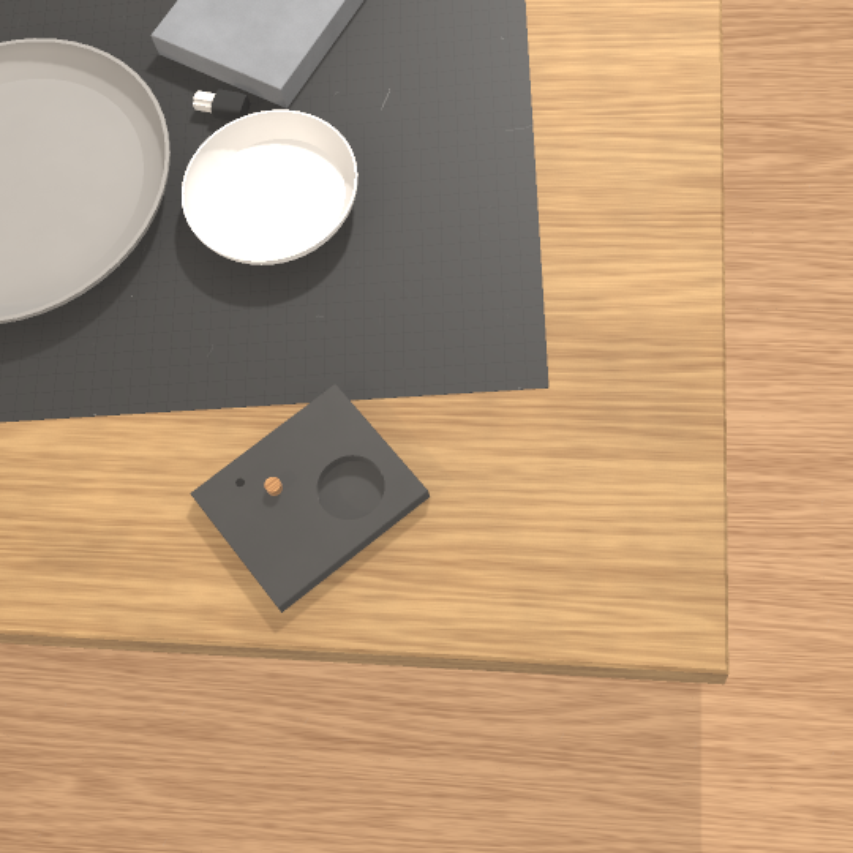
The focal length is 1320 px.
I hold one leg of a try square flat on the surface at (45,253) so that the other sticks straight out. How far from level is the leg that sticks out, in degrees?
90 deg
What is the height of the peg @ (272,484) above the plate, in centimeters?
0.6 cm
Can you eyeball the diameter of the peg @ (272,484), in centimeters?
1.0 cm
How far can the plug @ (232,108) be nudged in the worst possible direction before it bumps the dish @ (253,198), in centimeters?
1.5 cm
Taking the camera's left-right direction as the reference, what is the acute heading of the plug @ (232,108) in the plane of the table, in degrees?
16 deg
